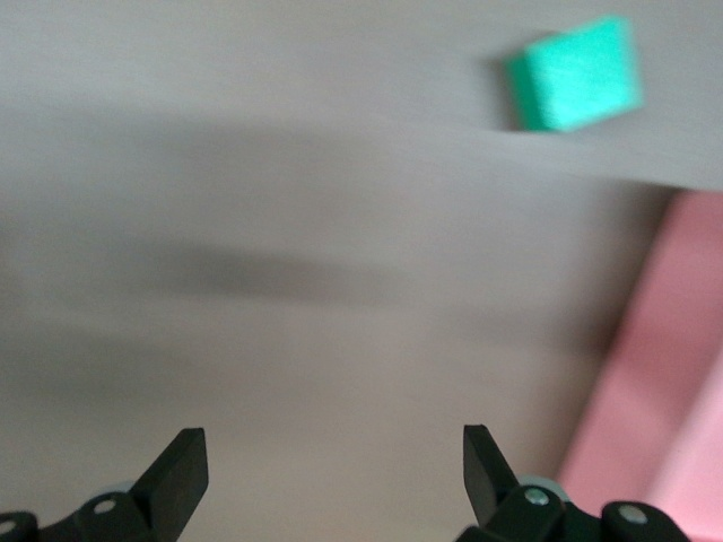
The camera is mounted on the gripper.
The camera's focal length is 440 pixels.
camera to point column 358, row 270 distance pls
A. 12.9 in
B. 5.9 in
A

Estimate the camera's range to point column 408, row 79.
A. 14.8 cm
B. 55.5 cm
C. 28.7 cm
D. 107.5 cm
C

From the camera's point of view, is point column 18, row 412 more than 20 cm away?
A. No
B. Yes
B

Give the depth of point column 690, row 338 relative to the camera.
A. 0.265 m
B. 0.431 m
A

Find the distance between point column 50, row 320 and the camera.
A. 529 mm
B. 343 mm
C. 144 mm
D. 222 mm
B

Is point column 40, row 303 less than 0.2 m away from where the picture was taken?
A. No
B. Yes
A

